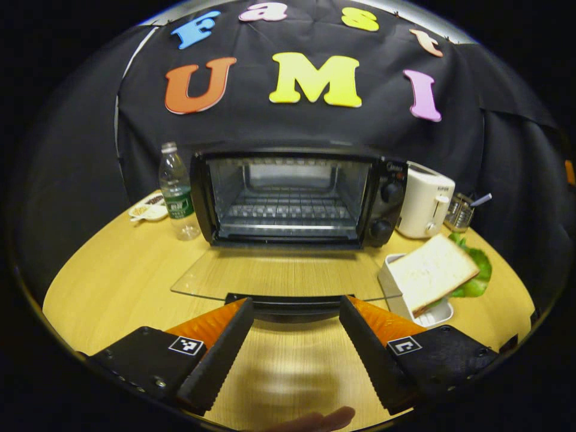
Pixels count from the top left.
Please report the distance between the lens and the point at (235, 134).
The camera is 23.8 in from the point at (235, 134).

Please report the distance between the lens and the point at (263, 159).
The camera is 9.4 in from the point at (263, 159).

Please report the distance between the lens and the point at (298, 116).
The camera is 22.9 in from the point at (298, 116).

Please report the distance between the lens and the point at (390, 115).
The camera is 21.2 in from the point at (390, 115).

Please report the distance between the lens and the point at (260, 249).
The camera is 13.2 in from the point at (260, 249).

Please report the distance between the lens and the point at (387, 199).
The camera is 9.9 in from the point at (387, 199).

